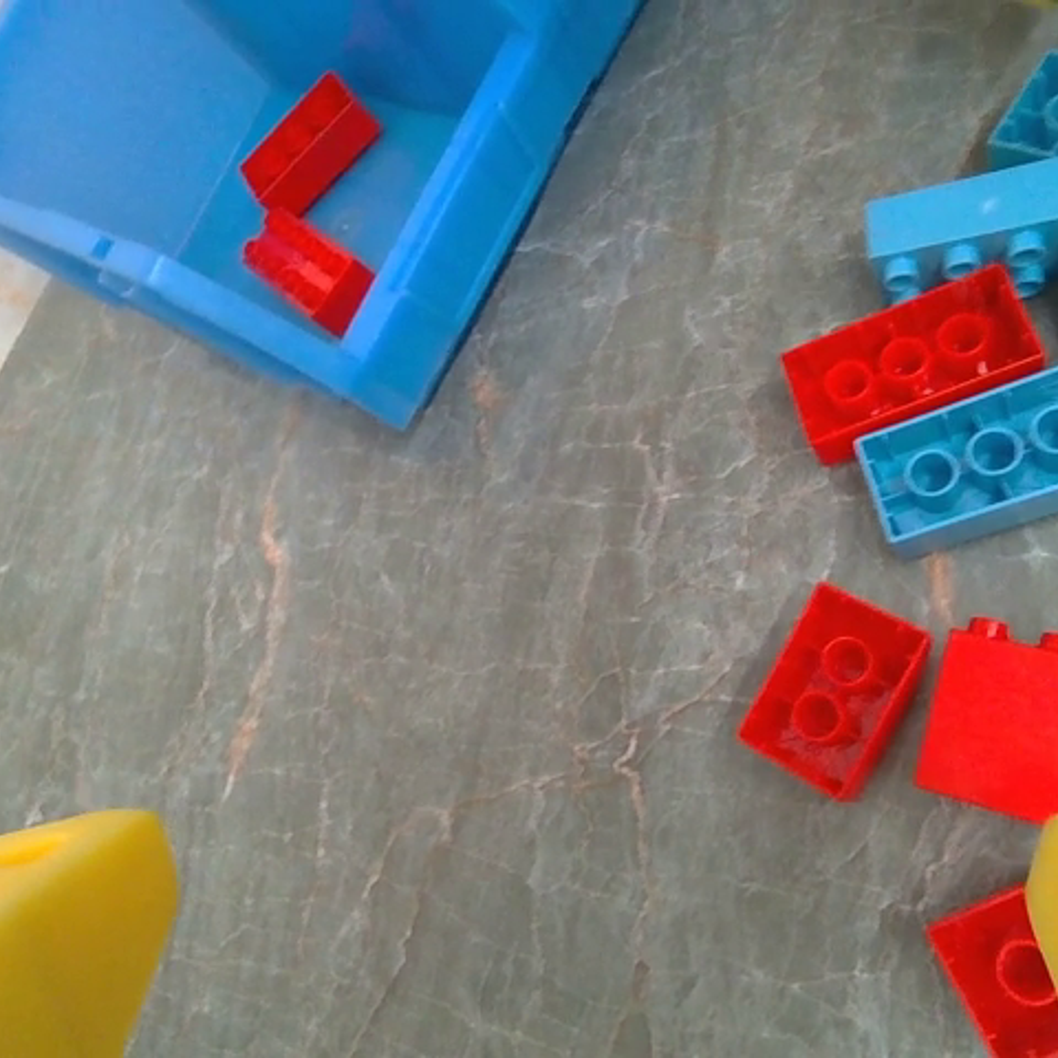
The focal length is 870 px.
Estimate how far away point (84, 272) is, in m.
0.368
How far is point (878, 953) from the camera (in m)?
0.220
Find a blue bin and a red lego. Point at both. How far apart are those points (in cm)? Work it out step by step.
Blue bin: at (87, 144), depth ≈ 39.7 cm
Red lego: at (832, 704), depth ≈ 22.6 cm
Difference across the image ≈ 37.1 cm
Depth difference = 39.7 - 22.6 = 17.1 cm
Distance = √(difference across the image² + depth difference²) = √(37.1² + 17.1²) = 40.9 cm
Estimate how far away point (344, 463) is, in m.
0.355
